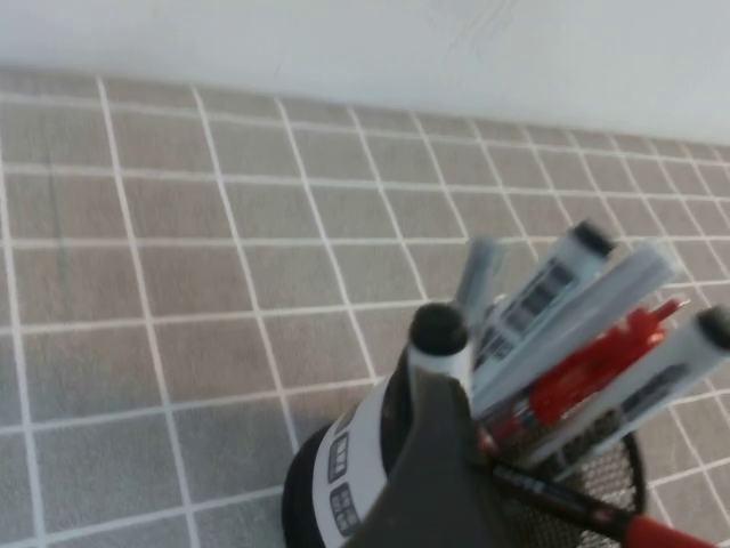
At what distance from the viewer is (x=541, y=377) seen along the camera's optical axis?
0.232 m

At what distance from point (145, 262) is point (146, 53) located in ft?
0.396

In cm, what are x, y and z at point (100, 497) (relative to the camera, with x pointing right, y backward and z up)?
(-8.9, -24.2, -7.4)

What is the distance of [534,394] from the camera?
0.233m

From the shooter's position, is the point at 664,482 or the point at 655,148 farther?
the point at 655,148

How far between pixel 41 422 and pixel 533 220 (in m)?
0.313

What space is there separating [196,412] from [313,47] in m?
0.220

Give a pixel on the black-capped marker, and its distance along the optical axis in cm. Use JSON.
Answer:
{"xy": [440, 344], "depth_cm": 17.7}

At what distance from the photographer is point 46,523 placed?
23.0 cm

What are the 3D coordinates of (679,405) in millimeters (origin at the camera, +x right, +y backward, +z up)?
(188, -407, -72)

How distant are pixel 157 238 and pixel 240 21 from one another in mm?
127

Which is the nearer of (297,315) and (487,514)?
(487,514)

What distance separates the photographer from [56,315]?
0.273 meters

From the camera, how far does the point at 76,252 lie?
0.961 ft

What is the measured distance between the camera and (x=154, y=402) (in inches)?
10.64

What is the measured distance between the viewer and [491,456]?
237 mm

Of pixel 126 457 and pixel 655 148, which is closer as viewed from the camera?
pixel 126 457

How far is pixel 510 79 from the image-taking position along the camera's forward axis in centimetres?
46.7
